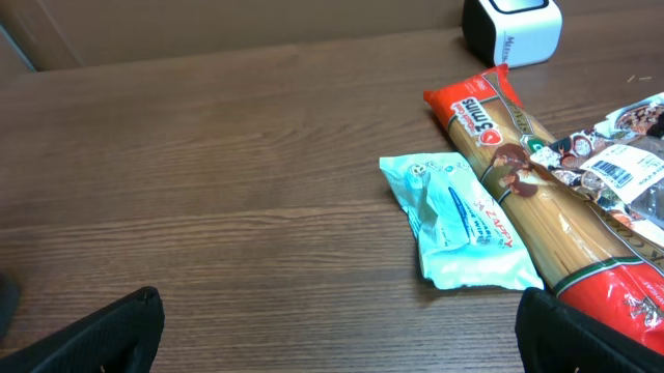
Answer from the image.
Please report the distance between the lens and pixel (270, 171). That's 0.350 m.
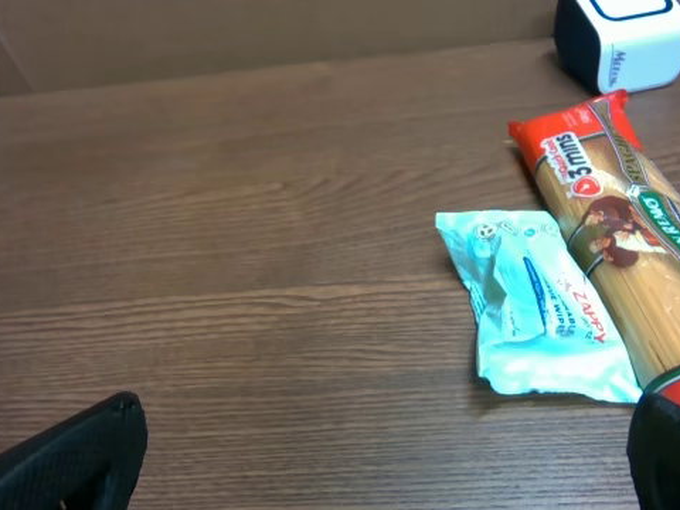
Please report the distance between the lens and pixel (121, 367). That's 0.289 m.
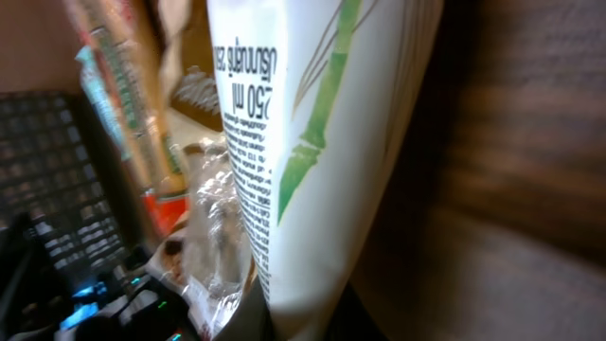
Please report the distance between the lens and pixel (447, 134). That's 0.086 m.
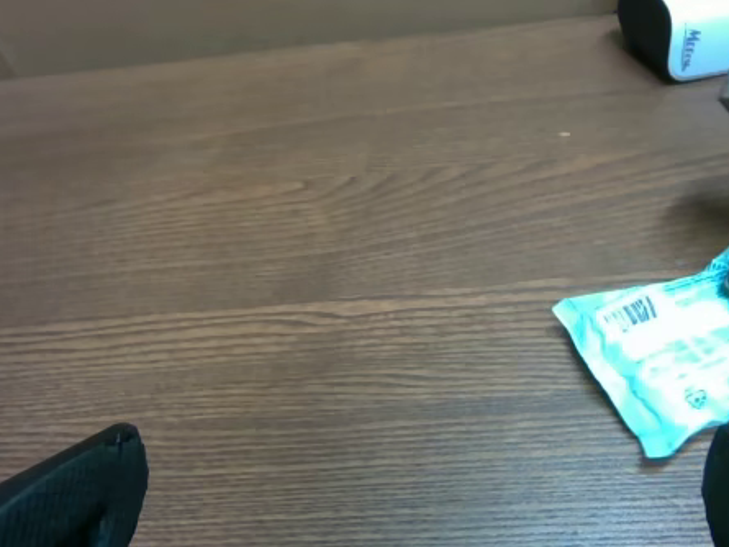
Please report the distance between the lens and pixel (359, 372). That's 0.274 m.
